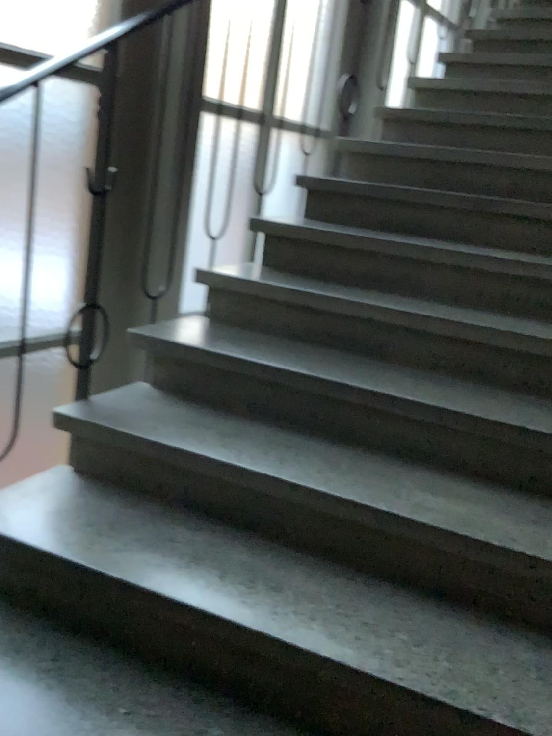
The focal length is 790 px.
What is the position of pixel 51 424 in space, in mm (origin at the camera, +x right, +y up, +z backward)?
(-594, -149, -2091)

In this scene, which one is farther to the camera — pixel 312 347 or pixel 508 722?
pixel 312 347

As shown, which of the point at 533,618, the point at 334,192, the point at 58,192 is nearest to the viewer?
the point at 533,618

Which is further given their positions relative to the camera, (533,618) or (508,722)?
(533,618)

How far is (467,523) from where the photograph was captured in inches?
63.3

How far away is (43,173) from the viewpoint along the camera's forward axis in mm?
1893

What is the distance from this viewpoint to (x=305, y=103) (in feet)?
12.1

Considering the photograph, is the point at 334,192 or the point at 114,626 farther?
the point at 334,192

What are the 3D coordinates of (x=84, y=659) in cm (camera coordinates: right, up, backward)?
(-36, -55, -153)

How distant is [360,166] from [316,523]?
6.10 ft

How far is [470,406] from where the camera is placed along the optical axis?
190cm

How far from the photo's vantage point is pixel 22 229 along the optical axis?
5.86 feet

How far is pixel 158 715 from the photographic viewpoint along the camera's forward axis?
142 centimetres

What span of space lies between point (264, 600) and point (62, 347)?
1.27 m

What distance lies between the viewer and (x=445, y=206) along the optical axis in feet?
9.25

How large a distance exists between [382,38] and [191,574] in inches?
122

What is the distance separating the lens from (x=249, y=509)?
1.81m

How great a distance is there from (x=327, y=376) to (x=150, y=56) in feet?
4.46

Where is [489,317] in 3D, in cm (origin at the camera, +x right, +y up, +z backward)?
(60, 14, -223)

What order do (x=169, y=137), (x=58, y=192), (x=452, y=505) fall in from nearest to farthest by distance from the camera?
(x=452, y=505), (x=58, y=192), (x=169, y=137)

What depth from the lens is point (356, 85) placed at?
11.4 feet

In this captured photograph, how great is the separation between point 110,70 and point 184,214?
1.75ft

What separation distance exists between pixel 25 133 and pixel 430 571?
1.45 metres
